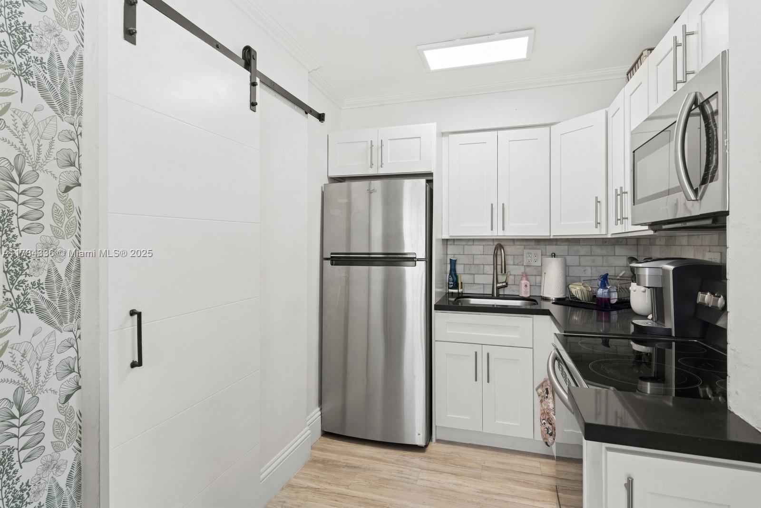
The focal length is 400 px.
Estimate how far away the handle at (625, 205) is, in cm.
198.8
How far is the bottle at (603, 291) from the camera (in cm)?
241.7
